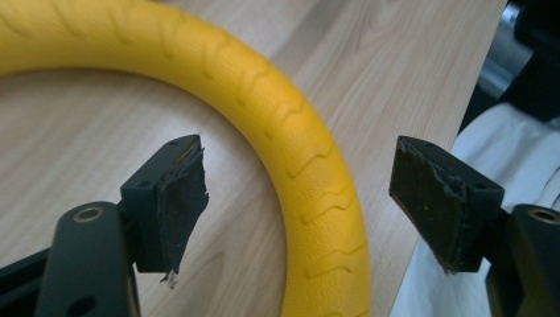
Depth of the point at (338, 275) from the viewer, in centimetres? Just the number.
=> 12.8
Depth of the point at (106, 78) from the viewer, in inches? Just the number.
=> 6.9
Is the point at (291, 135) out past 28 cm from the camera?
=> No.
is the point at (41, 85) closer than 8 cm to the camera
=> No.
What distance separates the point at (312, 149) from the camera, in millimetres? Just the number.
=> 144
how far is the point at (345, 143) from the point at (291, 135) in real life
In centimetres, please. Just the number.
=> 6.6
